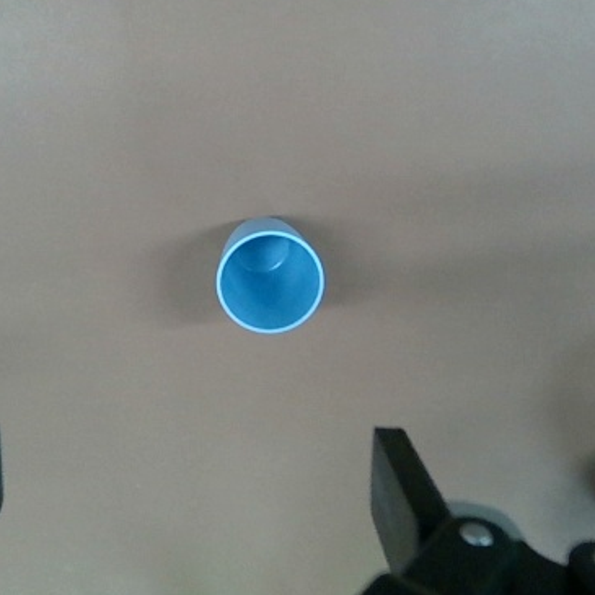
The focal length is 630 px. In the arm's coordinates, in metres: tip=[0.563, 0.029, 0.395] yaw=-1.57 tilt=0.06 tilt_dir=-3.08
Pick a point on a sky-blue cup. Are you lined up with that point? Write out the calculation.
Sky-blue cup: pixel (271, 271)
Where the gripper would land: (215, 200)
Offset right in the image: about 0.049 m
Offset up in the image: about -0.063 m
Image right, in the arm's axes = (cos(yaw), sin(yaw)) = (cos(-1.57), sin(-1.57)) = (0.001, -1.000)
Image up, in the arm's axes = (-sin(yaw), cos(yaw)) = (1.000, 0.001)
Move = offset right * image right + offset up * image up = 0.049 * (0.001, -1.000) + (-0.063) * (1.000, 0.001) = (-0.063, -0.049) m
New position = tip + move = (0.563, 0.029) + (-0.063, -0.049) = (0.500, -0.020) m
Length of the move = sqrt((-0.063)^2 + (-0.049)^2) = 0.080 m
Lined up (within 0.02 m)? 0.080 >= 0.02, so no
